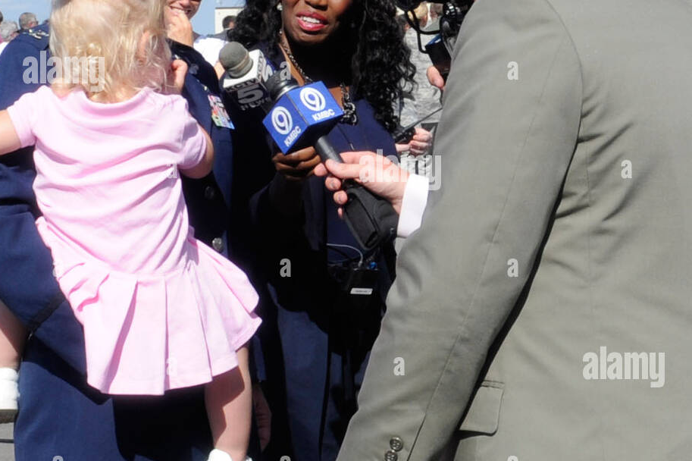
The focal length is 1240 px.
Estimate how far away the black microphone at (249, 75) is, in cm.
266.8
